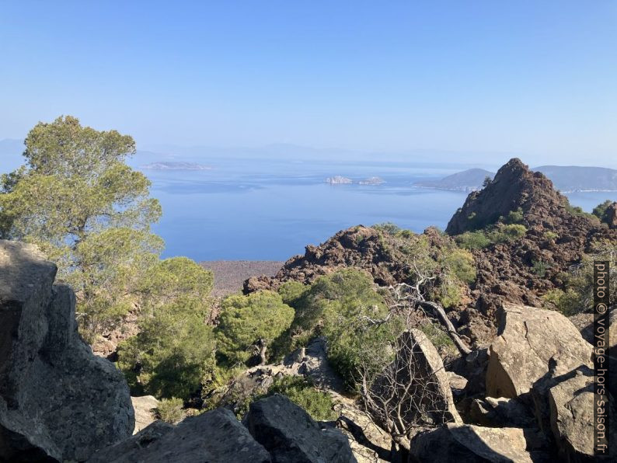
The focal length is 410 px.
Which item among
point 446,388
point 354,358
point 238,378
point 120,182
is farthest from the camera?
point 120,182

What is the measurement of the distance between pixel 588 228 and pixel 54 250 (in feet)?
118

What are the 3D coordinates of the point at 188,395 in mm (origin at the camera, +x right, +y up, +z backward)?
(-4242, -5780, -14422)

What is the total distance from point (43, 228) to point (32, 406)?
12479 mm

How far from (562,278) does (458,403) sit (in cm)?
1805

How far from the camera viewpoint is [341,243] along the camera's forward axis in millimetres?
33625

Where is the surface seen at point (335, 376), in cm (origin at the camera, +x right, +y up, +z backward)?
(74, -399, -1125)

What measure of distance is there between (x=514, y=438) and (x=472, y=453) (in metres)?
0.89

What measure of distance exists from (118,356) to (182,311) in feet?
10.6

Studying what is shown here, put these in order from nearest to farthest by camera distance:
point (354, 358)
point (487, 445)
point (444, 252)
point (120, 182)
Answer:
point (487, 445)
point (354, 358)
point (120, 182)
point (444, 252)

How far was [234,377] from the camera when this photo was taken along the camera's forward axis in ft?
47.1

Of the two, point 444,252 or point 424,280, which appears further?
point 444,252

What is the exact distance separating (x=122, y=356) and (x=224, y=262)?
46940 millimetres

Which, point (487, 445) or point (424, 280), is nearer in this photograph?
point (487, 445)

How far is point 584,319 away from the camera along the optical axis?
998 centimetres

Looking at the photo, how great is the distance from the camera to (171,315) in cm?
1568

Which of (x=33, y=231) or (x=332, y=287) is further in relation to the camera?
(x=332, y=287)

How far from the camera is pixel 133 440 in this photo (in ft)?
11.4

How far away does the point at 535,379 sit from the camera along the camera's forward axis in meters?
7.35

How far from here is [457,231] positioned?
160 feet

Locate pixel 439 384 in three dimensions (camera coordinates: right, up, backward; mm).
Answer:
(2447, -2854, -7629)

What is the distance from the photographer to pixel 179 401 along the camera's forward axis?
40.9 feet

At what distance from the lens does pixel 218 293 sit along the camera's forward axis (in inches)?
1411
